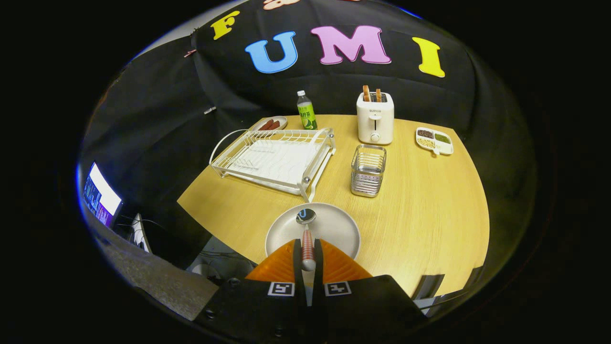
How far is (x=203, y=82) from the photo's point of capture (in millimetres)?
702

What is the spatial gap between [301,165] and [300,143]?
5.52 inches

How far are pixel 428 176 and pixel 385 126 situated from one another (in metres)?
0.215

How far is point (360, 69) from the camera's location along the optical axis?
532mm

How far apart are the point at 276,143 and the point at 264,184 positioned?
0.254 metres

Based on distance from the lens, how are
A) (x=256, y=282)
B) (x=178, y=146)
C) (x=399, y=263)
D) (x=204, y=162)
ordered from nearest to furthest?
1. (x=256, y=282)
2. (x=399, y=263)
3. (x=178, y=146)
4. (x=204, y=162)

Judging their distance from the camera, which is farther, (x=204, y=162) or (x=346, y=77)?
(x=204, y=162)

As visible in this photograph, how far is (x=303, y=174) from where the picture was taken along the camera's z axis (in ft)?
1.131

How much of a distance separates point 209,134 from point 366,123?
105.9 centimetres

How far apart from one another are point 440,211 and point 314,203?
30.9cm

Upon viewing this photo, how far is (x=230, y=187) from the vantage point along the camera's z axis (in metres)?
0.500

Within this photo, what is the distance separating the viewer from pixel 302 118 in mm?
586

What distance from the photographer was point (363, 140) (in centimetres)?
49.9

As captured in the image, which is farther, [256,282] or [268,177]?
[268,177]

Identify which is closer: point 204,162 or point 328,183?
point 328,183

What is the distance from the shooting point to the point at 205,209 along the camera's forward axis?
1.473 ft

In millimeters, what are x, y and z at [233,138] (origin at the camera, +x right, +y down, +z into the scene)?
(-604, -357, 1100)

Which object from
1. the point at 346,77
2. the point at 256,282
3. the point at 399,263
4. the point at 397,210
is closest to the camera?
the point at 256,282

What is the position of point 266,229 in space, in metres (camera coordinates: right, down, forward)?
(-0.104, 0.143, 0.352)

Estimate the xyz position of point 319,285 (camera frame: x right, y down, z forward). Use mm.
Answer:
(6, 70, 68)

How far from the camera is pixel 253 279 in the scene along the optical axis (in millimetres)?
70

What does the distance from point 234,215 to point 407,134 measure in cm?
67.4

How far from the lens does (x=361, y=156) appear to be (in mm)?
371
